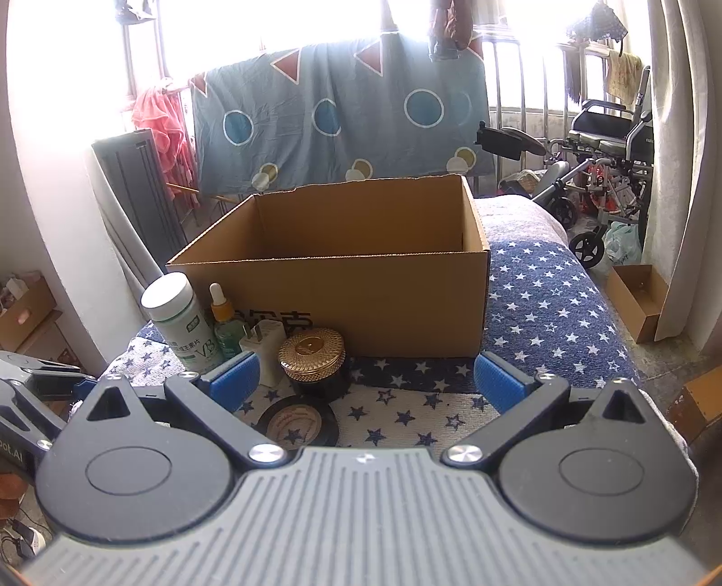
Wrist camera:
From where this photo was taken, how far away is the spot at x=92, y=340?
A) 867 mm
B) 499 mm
A

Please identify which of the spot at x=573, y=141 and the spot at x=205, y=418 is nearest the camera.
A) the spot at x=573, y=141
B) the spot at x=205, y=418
B

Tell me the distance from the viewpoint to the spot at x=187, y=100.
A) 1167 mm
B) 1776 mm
B

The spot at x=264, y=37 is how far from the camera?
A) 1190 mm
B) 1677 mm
B

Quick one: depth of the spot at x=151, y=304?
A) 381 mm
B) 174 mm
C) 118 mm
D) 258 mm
D

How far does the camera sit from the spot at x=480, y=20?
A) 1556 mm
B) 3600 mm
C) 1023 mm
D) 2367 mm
C

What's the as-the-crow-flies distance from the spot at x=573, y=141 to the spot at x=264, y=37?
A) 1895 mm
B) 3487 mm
A

